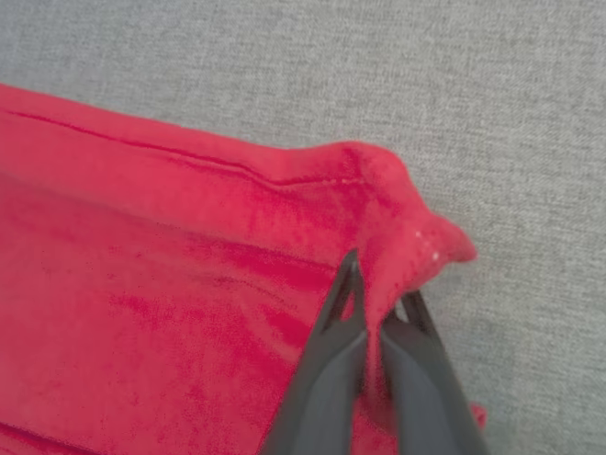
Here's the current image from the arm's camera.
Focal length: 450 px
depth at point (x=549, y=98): 13.0 cm
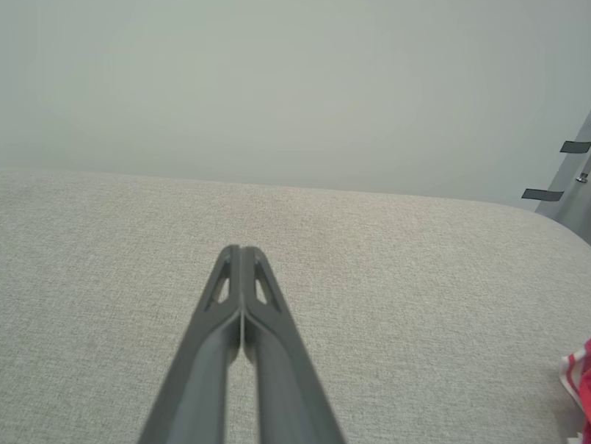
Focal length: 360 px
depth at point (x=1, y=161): 70.7 cm
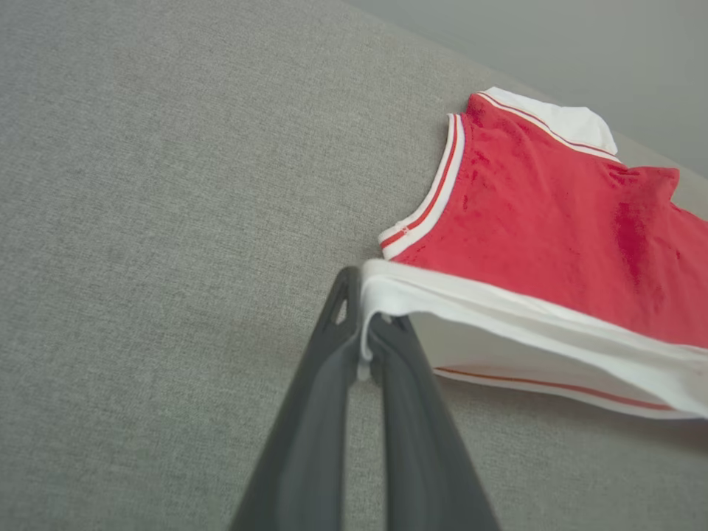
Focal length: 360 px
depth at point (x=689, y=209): 38.4 cm
